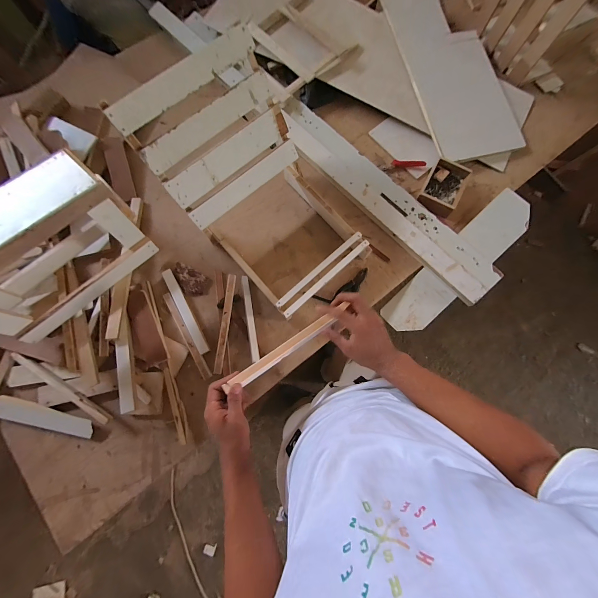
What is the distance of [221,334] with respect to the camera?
656mm

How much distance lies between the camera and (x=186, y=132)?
1.792 feet

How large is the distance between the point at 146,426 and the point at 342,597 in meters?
0.612

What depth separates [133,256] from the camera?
0.658 m

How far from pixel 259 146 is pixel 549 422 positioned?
69.05 inches

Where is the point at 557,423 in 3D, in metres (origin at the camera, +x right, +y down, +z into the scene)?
(1.255, 0.607, 1.262)

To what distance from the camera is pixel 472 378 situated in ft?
4.440

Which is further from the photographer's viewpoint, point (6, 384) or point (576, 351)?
point (576, 351)

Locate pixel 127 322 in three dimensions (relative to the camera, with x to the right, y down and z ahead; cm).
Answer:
(-43.4, 6.0, 65.8)

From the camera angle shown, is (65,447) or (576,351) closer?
(65,447)

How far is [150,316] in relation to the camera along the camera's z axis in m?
0.670

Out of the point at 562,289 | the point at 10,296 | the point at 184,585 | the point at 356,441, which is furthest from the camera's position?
the point at 562,289

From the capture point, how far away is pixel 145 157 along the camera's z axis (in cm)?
52.6

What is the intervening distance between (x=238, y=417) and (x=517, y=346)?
62.60 inches

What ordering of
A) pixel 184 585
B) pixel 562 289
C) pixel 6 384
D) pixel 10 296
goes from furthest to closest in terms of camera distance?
1. pixel 562 289
2. pixel 184 585
3. pixel 6 384
4. pixel 10 296

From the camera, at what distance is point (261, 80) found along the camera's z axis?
0.578 m

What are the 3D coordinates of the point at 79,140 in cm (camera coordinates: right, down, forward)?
(-60.3, -43.5, 71.4)

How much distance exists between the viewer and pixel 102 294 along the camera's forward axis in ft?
2.215

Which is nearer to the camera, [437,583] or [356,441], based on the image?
[437,583]

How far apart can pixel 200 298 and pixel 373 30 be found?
1010 mm

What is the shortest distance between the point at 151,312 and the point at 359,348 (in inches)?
21.16

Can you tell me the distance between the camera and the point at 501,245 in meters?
0.707

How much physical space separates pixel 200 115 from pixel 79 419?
2.484 feet
